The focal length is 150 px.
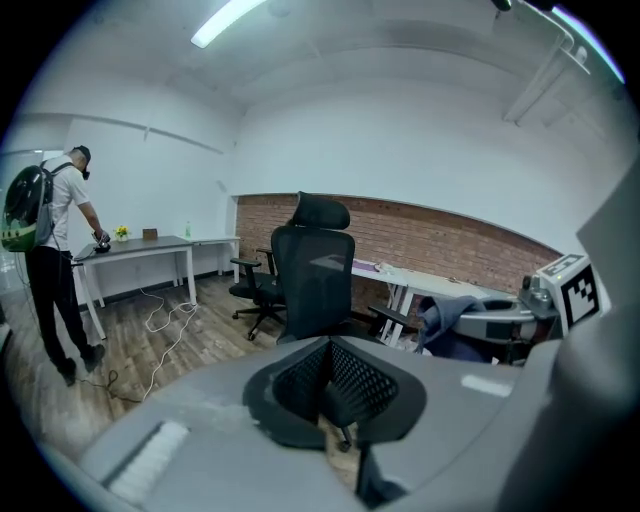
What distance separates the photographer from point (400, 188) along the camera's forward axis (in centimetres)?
129.7

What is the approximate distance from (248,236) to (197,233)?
2.610 ft

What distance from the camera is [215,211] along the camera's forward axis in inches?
80.18

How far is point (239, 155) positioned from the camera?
6.341 ft

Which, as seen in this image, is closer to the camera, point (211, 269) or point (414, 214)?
point (414, 214)

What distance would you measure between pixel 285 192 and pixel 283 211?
0.280 m

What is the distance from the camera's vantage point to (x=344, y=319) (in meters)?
0.916

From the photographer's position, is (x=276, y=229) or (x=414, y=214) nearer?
(x=276, y=229)

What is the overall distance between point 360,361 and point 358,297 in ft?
5.739

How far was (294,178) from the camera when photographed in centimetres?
167.3

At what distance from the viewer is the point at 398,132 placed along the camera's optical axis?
1.179 meters

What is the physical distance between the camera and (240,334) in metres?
1.226

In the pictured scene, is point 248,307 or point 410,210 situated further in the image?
point 248,307

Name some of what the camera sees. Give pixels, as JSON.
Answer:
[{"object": "person", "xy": [52, 263]}, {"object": "desk", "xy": [139, 246]}]

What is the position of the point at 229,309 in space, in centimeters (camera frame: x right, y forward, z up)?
(-111.5, 154.0, -53.2)

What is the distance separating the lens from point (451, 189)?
43.90 inches

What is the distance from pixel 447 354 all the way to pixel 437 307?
2.63 inches

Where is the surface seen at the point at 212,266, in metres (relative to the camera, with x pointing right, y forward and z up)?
(-1.959, 2.256, -0.047)
